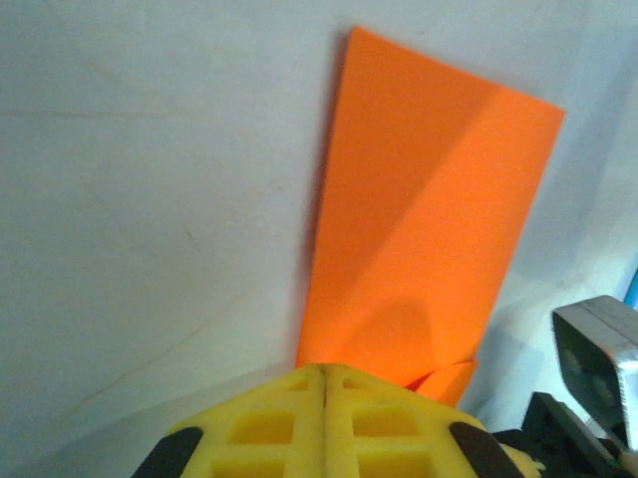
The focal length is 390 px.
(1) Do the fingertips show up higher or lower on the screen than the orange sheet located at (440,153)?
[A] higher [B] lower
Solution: B
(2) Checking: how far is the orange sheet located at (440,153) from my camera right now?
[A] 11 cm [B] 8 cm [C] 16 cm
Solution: A
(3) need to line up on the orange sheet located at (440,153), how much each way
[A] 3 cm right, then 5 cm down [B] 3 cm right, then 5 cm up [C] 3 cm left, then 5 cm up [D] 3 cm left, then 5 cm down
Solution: B
